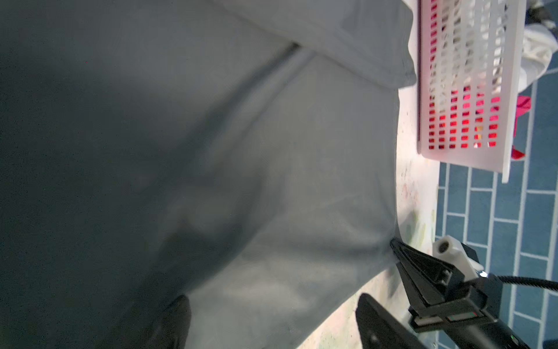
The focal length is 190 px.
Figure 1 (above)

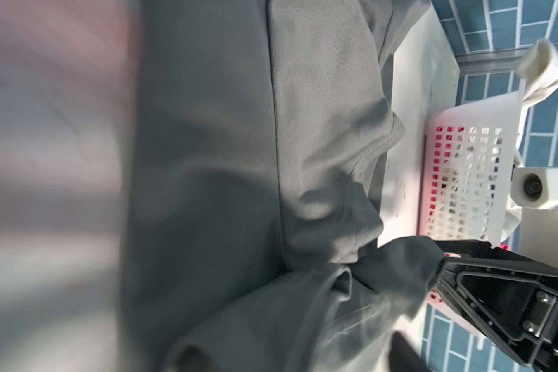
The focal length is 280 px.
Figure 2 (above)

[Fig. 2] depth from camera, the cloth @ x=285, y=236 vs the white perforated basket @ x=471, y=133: closer
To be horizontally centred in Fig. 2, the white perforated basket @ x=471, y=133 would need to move left.
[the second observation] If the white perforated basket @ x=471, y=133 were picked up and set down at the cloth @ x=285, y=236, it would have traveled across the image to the left.
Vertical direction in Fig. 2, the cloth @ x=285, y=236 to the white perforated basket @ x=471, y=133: up.
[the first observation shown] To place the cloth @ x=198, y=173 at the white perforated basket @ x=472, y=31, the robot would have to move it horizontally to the right in the image.
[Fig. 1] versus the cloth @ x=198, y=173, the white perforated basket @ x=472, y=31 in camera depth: farther
